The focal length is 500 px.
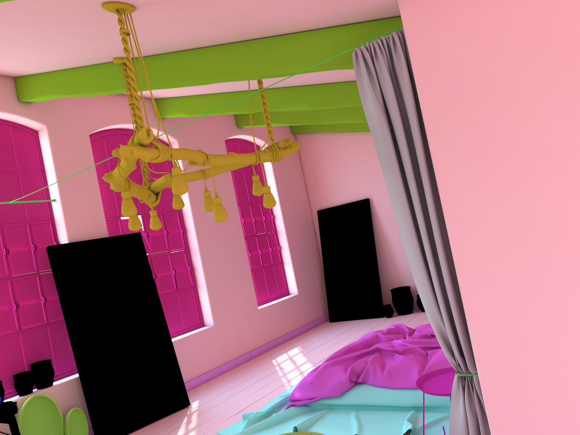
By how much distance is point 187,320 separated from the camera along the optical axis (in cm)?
734

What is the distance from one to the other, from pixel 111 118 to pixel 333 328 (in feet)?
16.9

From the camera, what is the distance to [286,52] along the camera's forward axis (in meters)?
3.63

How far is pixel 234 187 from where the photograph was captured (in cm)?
878

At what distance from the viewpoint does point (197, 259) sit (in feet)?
24.7

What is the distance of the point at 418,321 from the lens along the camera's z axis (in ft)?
26.9

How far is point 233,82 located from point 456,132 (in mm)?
3601

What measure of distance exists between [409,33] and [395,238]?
22.3 ft

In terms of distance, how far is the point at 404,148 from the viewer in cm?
291

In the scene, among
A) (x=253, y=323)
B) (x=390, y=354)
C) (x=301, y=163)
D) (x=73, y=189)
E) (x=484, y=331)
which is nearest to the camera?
(x=484, y=331)

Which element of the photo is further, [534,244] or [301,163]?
[301,163]

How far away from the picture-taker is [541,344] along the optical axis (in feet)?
8.37

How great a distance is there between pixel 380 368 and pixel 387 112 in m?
2.70

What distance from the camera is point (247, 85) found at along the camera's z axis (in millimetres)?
5931

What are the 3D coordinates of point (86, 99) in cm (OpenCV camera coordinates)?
(-257, -157, 637)

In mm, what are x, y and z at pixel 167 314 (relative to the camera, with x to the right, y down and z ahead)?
(-1716, 1276, 7062)

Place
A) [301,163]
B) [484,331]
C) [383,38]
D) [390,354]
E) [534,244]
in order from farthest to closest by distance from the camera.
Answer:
[301,163], [390,354], [383,38], [484,331], [534,244]

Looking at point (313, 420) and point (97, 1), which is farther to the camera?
point (313, 420)

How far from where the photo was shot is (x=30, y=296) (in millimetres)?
5543

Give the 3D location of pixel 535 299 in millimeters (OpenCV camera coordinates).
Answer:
(1246, 389, 2548)

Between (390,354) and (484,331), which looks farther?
(390,354)

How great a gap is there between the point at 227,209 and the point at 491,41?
6026 mm

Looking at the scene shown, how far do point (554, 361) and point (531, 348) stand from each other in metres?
0.12
